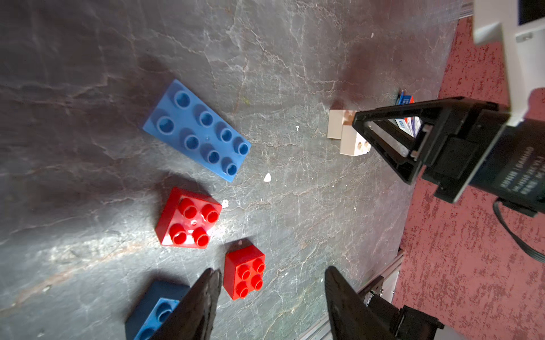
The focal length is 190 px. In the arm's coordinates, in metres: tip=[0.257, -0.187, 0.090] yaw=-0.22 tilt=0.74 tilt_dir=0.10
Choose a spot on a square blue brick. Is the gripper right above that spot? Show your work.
Square blue brick: at (165, 294)
Spot straight below the gripper: (215, 225)
Offset right in the picture ~ -0.038 m
Offset up in the picture ~ -0.037 m
Picture right, in the arm's axes = (cos(yaw), sin(yaw)) = (cos(-0.22), sin(-0.22)) = (0.976, -0.218)
Picture up, in the arm's axes = (-sin(yaw), cos(yaw)) = (0.218, 0.976)
Move = offset right * picture right + offset up * picture up = -0.038 * (0.976, -0.218) + (-0.037) * (0.218, 0.976) = (-0.045, -0.028) m
Goal = tip + move = (0.257, -0.187) + (-0.045, -0.028) = (0.212, -0.215) m
Length of the move = sqrt((-0.045)**2 + (-0.028)**2) = 0.053 m
Lined up (within 0.02 m)? 0.053 >= 0.02, so no
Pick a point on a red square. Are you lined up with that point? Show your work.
Red square: at (190, 215)
Spot straight below the gripper: (215, 225)
Offset right in the picture ~ -0.018 m
Offset up in the picture ~ 0.015 m
Picture right, in the arm's axes = (cos(yaw), sin(yaw)) = (cos(-0.22), sin(-0.22)) = (0.976, -0.218)
Picture up, in the arm's axes = (-sin(yaw), cos(yaw)) = (0.218, 0.976)
Move = offset right * picture right + offset up * picture up = -0.018 * (0.976, -0.218) + 0.015 * (0.218, 0.976) = (-0.014, 0.019) m
Goal = tip + move = (0.257, -0.187) + (-0.014, 0.019) = (0.243, -0.168) m
Length of the move = sqrt((-0.014)**2 + 0.019**2) = 0.024 m
Lined up (within 0.02 m)? 0.024 >= 0.02, so no
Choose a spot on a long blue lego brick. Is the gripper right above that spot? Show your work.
Long blue lego brick: at (182, 122)
Spot straight below the gripper: (215, 225)
Offset right in the picture ~ -0.016 m
Offset up in the picture ~ 0.069 m
Picture right, in the arm's axes = (cos(yaw), sin(yaw)) = (cos(-0.22), sin(-0.22)) = (0.976, -0.218)
Picture up, in the arm's axes = (-sin(yaw), cos(yaw)) = (0.218, 0.976)
Move = offset right * picture right + offset up * picture up = -0.016 * (0.976, -0.218) + 0.069 * (0.218, 0.976) = (-0.001, 0.071) m
Goal = tip + move = (0.257, -0.187) + (-0.001, 0.071) = (0.256, -0.116) m
Length of the move = sqrt((-0.001)**2 + 0.071**2) = 0.071 m
Lined up (within 0.02 m)? 0.071 >= 0.02, so no
